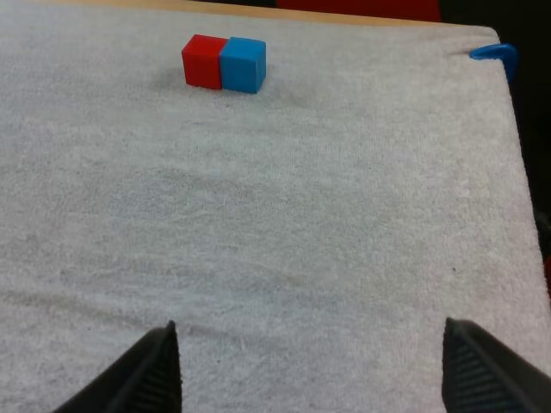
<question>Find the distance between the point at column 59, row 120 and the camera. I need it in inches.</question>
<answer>about 21.1 in</answer>
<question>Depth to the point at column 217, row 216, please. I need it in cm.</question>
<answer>about 44.8 cm</answer>
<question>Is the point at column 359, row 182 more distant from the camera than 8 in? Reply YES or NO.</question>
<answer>YES</answer>
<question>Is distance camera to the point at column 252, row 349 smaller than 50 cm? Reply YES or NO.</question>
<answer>YES</answer>
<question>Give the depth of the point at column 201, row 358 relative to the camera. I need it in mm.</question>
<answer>about 359 mm</answer>
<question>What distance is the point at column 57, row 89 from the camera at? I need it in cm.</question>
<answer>about 57.4 cm</answer>
